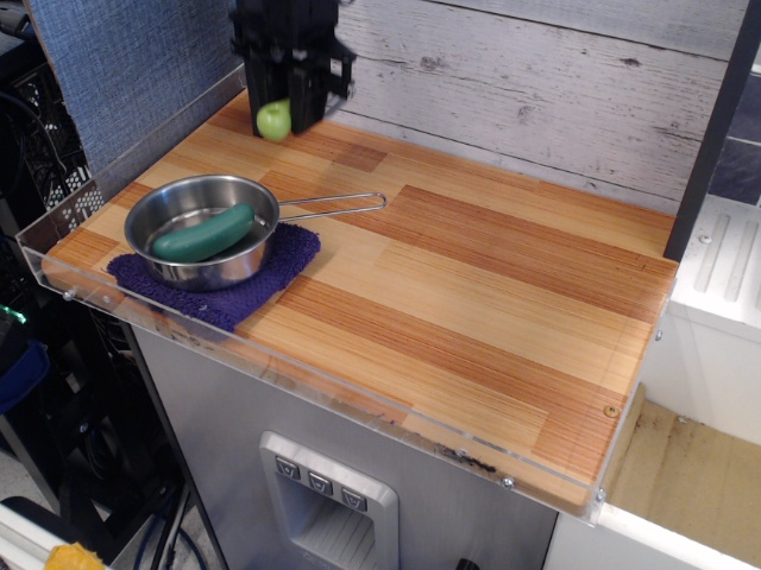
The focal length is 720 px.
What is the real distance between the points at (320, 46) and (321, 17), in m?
0.026
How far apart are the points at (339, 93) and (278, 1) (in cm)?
6.7
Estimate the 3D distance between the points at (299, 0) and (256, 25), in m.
0.046
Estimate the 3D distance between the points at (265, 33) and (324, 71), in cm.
4.5
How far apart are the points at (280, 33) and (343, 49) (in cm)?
4.2
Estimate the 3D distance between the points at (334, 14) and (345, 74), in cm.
5.0
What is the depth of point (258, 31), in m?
0.476
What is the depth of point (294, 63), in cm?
48.4
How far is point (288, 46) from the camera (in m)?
0.467
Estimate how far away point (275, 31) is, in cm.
46.7
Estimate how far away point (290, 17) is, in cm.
45.2
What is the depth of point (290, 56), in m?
0.491
